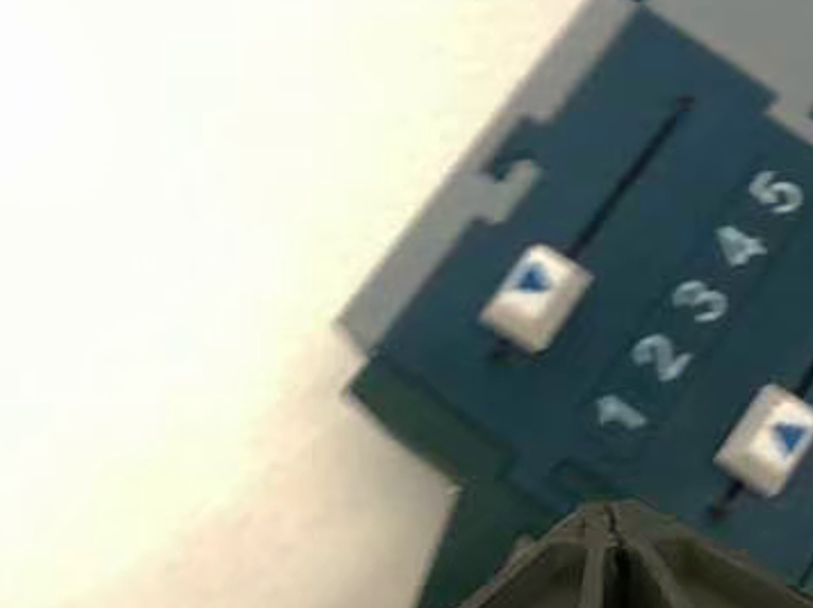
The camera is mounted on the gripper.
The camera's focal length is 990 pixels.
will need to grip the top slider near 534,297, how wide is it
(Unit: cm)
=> ~1.5 cm.
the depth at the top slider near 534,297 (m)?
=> ~0.193 m.
